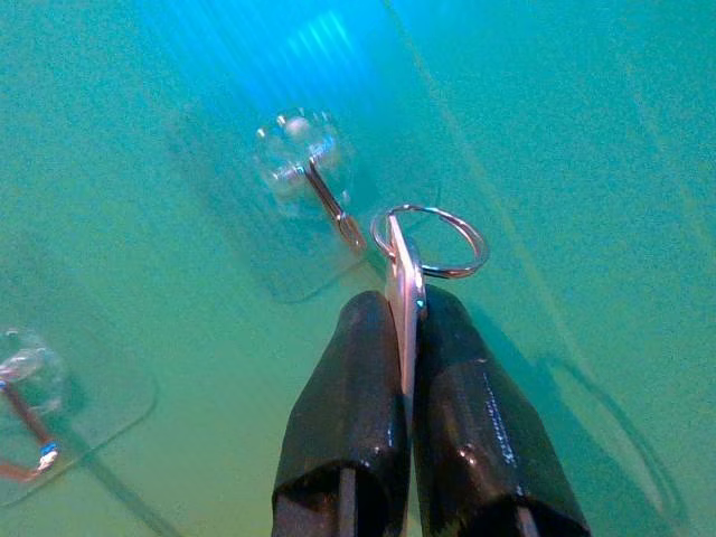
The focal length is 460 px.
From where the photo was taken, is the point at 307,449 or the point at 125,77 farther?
the point at 125,77

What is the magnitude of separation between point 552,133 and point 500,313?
0.05m

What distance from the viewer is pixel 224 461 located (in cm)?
12.6

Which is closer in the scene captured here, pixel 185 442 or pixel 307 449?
pixel 307 449

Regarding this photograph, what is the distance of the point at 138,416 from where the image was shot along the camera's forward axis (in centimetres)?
12.0

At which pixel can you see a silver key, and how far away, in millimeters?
(403,293), 84 millimeters

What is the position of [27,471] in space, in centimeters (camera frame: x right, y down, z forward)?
(-8.7, 5.3, 11.9)

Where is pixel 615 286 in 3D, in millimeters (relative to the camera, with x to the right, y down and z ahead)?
(75, 5, 132)

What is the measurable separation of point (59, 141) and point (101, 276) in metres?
0.03

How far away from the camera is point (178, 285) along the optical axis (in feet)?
0.38

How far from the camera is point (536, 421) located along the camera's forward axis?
0.07 meters

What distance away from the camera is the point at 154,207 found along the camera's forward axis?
0.11 meters

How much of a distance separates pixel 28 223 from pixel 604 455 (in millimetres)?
175

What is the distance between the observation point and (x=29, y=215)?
110mm

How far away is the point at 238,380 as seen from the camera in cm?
12.3

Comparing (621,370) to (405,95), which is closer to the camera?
(405,95)

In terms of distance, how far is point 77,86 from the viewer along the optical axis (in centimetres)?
10.7

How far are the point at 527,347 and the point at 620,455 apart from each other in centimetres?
5.0
